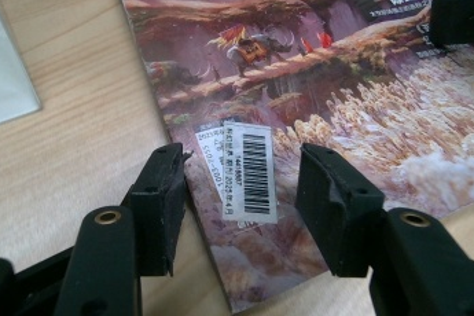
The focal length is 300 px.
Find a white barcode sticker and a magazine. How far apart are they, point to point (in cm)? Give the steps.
White barcode sticker: pixel (247, 157), depth ≈ 10.0 cm
Magazine: pixel (289, 65), depth ≈ 13.0 cm
Difference across the image ≈ 4.5 cm
Depth difference = 13.0 - 10.0 = 3.0 cm
Distance = sqrt(difference across the image^2 + depth difference^2) = sqrt(4.5^2 + 3.0^2) = 5.4 cm
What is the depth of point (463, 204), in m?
0.112
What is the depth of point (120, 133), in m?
0.118
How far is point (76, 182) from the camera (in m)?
0.107
